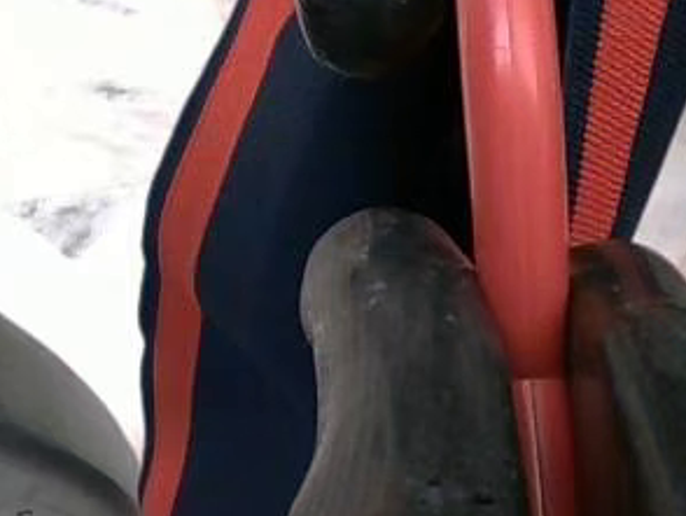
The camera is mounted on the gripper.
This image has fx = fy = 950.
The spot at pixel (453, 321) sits 7.5cm from the camera.
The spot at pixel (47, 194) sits 108.4cm from the camera.
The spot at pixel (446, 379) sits 6.7cm from the camera.
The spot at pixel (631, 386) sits 6.7cm from the camera.
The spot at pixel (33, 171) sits 110.6cm from the camera.
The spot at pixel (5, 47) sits 123.2cm from the camera.
